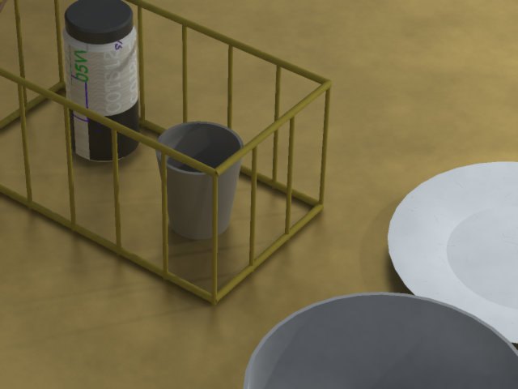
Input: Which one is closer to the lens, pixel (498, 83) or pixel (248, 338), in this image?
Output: pixel (248, 338)
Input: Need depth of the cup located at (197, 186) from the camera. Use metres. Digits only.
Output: 1.30
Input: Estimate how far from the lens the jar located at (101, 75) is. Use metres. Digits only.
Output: 1.36
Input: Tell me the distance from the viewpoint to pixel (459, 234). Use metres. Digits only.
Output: 1.35
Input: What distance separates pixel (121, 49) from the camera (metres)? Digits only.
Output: 1.35
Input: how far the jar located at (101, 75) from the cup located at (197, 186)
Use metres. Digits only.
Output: 0.14
